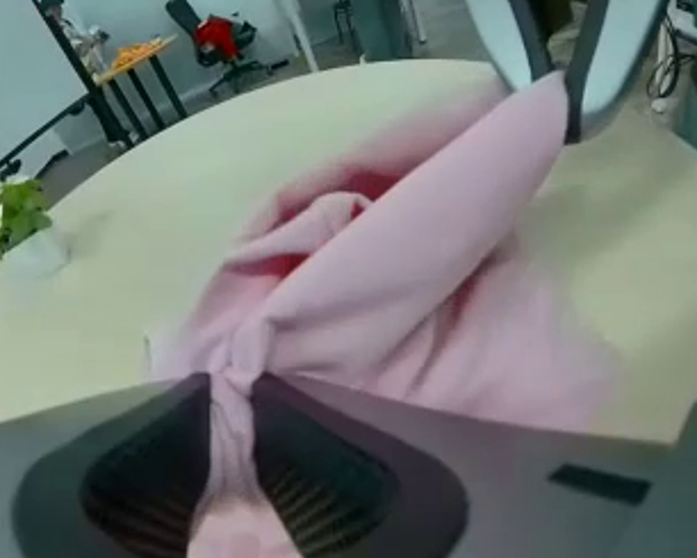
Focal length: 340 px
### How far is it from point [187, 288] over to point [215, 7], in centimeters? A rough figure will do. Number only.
354

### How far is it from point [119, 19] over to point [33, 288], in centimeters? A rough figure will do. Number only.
359

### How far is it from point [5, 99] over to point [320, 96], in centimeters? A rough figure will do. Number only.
95

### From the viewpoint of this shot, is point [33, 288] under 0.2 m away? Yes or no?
No

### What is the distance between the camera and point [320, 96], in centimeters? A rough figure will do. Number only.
49

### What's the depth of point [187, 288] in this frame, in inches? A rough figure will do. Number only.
11

